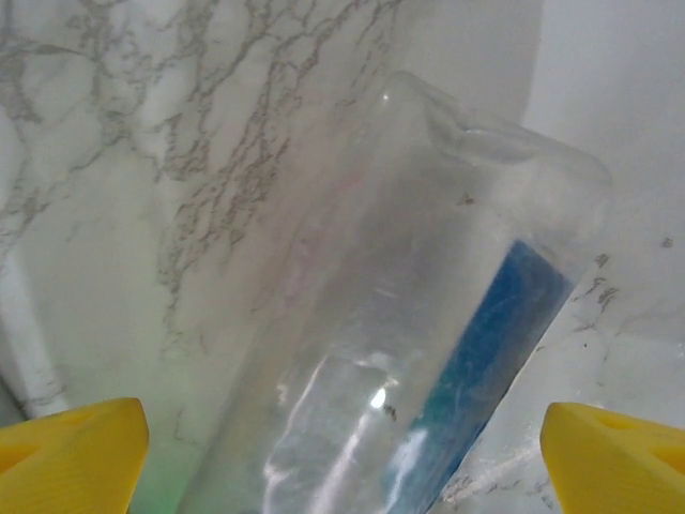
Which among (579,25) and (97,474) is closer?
(97,474)

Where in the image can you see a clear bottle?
(428, 299)

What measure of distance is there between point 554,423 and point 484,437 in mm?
50

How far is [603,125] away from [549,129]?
0.013 m

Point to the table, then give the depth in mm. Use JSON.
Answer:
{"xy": [161, 161], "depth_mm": 135}

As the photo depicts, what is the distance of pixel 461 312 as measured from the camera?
122mm

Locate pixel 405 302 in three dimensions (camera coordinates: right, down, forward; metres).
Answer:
(0.019, 0.013, 0.127)

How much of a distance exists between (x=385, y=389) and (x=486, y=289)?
0.045 meters

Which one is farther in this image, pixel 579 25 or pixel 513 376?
pixel 513 376

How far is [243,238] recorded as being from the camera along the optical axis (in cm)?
13.5

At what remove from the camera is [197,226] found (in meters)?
0.138

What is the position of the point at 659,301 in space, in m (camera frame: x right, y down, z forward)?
(0.087, 0.011, 0.114)

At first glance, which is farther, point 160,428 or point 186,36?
point 160,428

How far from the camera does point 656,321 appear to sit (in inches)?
4.53

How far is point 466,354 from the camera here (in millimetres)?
124

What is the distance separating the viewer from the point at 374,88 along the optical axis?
0.383ft

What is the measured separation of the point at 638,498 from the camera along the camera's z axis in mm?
65

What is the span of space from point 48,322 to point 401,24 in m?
0.164

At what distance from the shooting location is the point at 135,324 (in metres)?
0.153
